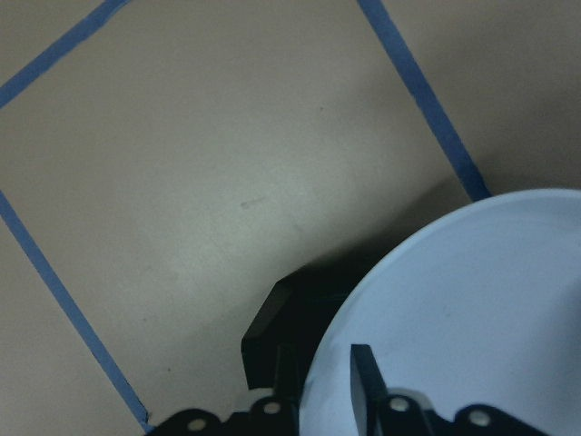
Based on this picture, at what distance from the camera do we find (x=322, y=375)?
17.4 cm

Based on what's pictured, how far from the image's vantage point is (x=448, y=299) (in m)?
0.198

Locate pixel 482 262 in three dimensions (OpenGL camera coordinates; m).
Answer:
(0.086, -0.019, -0.191)

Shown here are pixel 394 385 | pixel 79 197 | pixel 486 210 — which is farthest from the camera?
pixel 79 197

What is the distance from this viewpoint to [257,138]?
0.225m

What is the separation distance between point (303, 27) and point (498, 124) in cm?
10.9

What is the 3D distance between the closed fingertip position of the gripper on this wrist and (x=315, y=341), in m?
0.035

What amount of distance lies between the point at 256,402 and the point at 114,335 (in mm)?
173

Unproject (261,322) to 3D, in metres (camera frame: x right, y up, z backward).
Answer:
(-0.013, -0.045, -0.182)

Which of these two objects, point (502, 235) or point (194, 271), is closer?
point (502, 235)

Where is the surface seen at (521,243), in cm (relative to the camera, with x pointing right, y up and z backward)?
(10.1, -1.1, -18.6)

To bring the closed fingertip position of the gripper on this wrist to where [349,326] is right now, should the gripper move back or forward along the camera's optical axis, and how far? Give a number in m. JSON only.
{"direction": "forward", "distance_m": 0.020}

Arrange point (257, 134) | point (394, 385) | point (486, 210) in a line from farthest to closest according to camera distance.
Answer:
point (257, 134) > point (394, 385) > point (486, 210)

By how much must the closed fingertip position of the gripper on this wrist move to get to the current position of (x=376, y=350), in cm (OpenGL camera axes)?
(2.6, -0.3, -3.4)

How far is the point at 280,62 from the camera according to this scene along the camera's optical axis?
0.217m

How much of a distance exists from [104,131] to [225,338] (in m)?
0.137

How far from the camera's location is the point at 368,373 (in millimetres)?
133

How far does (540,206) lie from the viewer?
171mm

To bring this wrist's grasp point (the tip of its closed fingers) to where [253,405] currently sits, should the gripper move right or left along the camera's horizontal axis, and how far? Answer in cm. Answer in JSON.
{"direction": "left", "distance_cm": 2.3}

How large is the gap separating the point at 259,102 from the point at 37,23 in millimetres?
132

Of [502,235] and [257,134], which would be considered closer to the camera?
[502,235]

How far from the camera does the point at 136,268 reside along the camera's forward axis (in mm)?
248

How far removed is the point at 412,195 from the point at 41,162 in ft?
0.694

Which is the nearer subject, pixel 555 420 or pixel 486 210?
pixel 486 210

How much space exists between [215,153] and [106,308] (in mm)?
117

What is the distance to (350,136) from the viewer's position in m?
0.219

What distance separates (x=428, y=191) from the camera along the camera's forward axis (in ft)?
0.715
